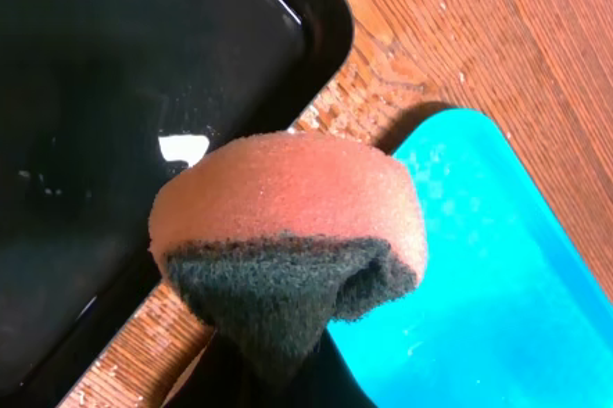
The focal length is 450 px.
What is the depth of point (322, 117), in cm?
26.7
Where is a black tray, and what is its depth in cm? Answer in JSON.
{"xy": [52, 35], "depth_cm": 20.8}
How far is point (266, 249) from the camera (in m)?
0.07
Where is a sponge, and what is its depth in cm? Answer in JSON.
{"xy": [289, 246], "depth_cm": 6.6}
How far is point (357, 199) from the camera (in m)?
0.07
